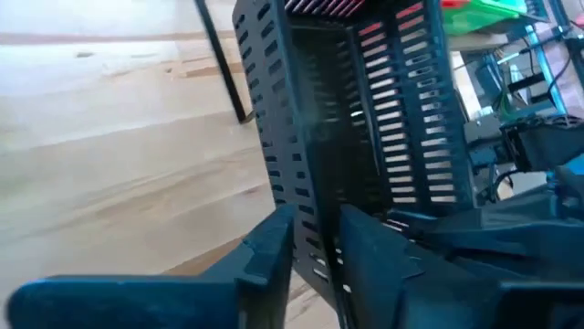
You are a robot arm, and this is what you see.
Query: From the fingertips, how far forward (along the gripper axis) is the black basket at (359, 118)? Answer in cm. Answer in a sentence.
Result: The black basket at (359, 118) is 12.1 centimetres ahead.
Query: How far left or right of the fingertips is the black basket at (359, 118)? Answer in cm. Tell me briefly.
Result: About 3.8 centimetres to the right.
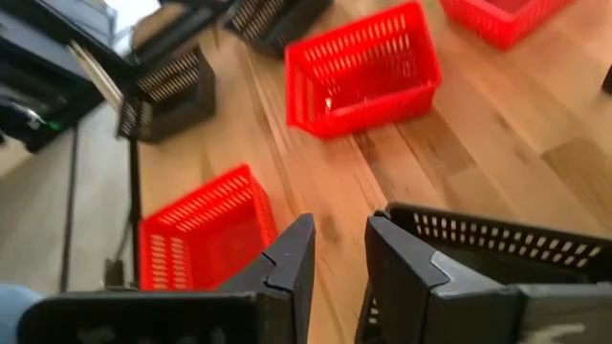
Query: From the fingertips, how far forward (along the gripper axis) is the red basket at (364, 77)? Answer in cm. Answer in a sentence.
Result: The red basket at (364, 77) is 29.7 centimetres ahead.
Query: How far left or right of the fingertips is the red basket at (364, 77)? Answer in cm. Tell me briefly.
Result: About 5.3 centimetres to the right.
